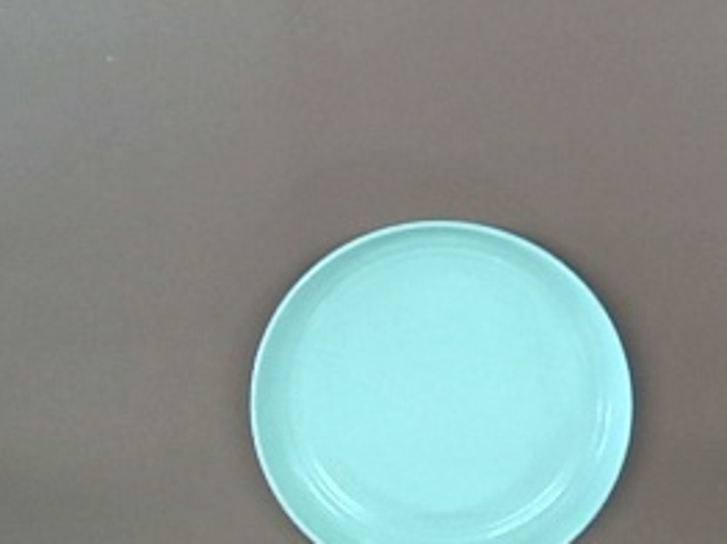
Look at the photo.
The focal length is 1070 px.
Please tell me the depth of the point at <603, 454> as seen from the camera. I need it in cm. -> 55.8 centimeters
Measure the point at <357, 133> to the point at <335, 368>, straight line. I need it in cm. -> 12.6 centimeters
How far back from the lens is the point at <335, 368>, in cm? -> 58.1 centimeters
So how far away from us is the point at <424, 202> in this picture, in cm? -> 56.6 centimeters
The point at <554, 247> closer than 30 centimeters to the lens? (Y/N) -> N
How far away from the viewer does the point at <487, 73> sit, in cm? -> 55.1 centimeters
